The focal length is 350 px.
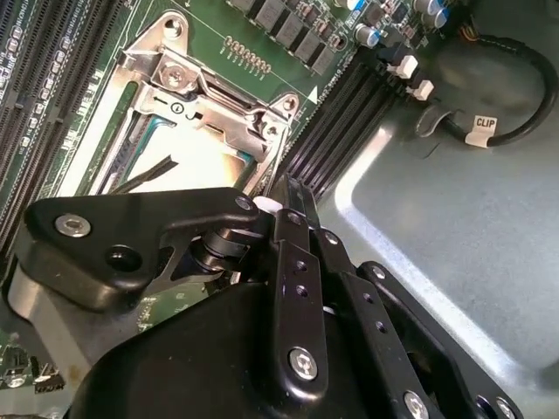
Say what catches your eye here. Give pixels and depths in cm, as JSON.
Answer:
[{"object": "cpu", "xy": [188, 165], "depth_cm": 13.3}]

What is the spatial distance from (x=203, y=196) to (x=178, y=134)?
3.4 centimetres

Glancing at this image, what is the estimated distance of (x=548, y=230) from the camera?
0.134 m

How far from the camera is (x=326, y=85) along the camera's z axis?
15.1cm

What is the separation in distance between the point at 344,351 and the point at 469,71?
0.490 ft

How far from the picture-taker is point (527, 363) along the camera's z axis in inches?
5.10

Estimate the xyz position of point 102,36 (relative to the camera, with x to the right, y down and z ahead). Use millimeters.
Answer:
(-51, -50, 99)

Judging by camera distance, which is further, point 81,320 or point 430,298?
point 430,298

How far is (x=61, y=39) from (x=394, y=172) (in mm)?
154

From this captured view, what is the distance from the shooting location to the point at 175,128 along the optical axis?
0.398 feet

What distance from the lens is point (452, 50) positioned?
6.64 inches

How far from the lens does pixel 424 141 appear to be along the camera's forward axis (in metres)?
0.176

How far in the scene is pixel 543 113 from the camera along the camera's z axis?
13.4 cm

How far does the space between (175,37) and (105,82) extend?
0.086ft

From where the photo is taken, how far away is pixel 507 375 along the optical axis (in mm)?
132

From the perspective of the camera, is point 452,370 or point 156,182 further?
point 156,182

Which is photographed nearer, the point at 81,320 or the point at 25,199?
the point at 81,320

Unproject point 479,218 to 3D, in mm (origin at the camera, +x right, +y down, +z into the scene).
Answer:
(89, 4, 152)
